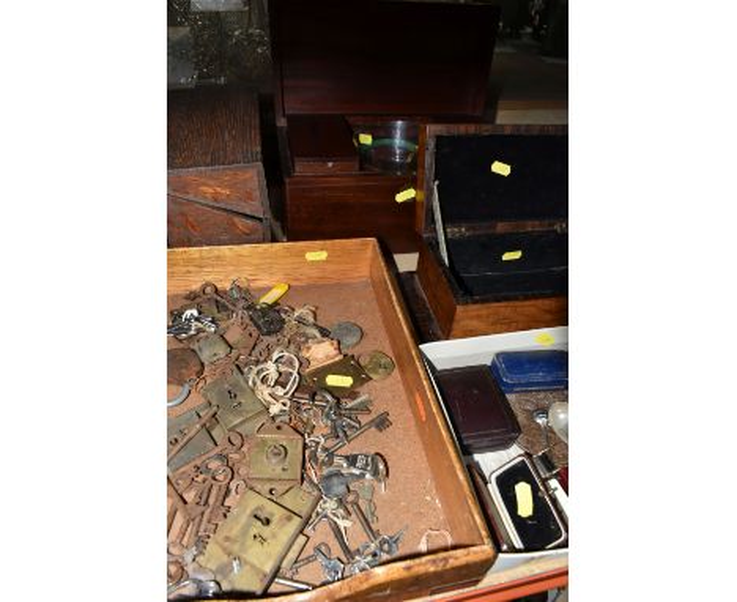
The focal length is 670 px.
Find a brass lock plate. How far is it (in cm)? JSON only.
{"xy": [251, 544], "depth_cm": 61.6}
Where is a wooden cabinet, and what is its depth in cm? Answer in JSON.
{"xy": [214, 169], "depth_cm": 83.4}
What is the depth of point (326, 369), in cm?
77.5
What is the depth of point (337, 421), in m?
0.72
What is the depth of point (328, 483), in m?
0.67
